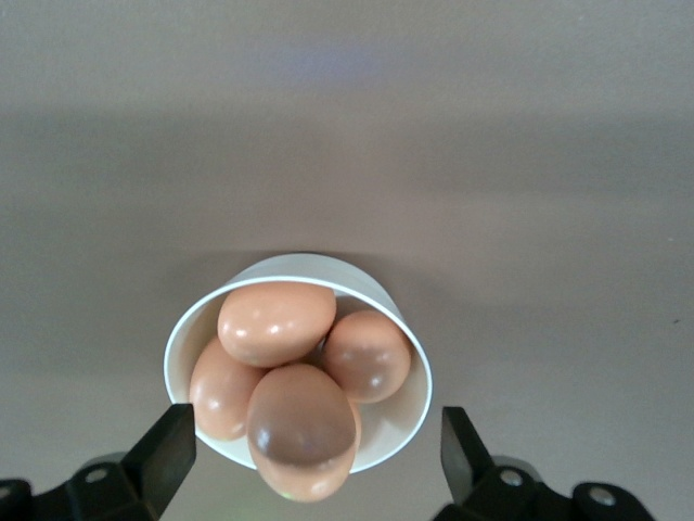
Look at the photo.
### Which one is more distant from the lens: pixel (459, 109) or pixel (519, 264)?
pixel (519, 264)

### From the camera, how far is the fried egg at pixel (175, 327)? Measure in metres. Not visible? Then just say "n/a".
n/a

### Locate an egg and estimate the distance from the camera (metres). Not visible? Then just say "n/a".
(303, 431), 0.165 m

